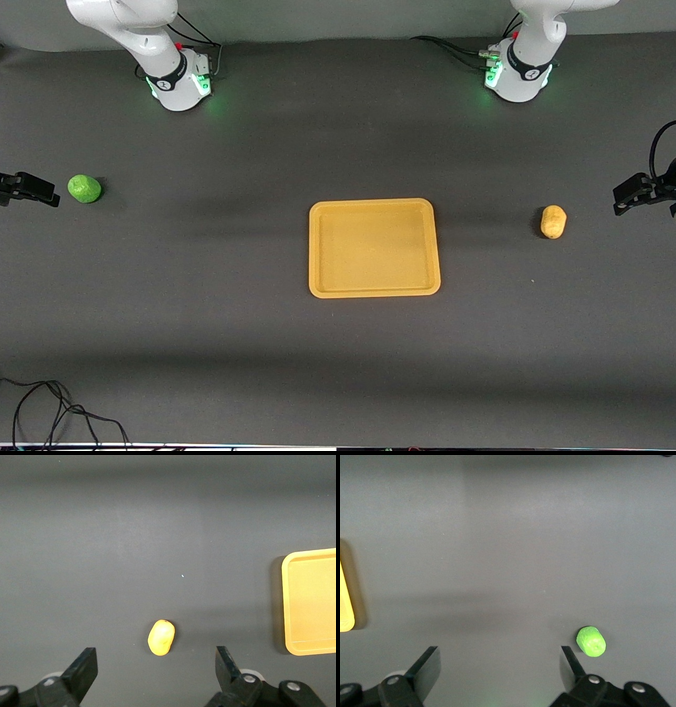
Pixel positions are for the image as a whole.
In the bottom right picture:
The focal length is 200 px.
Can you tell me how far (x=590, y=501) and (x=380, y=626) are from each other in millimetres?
673

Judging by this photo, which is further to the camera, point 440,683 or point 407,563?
point 440,683

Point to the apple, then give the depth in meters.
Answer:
[591,641], 0.530 meters

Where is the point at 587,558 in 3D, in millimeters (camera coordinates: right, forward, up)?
(207, 541, 63)

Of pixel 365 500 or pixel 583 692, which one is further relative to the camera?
pixel 365 500

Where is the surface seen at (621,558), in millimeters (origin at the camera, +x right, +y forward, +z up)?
(299, 541, 63)

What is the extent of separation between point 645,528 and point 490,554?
410mm

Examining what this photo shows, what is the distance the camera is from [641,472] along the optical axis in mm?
495

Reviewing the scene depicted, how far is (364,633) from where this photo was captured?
591 millimetres

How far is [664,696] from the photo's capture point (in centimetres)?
63.6

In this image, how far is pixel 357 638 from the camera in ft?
1.951

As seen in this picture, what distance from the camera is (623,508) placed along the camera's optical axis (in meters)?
0.513

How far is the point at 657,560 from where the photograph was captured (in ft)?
1.778

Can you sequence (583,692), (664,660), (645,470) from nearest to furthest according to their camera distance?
(583,692) → (645,470) → (664,660)

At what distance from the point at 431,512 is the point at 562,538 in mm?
344

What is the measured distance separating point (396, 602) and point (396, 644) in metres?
0.131

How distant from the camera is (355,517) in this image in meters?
0.519

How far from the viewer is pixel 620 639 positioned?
1.951 feet
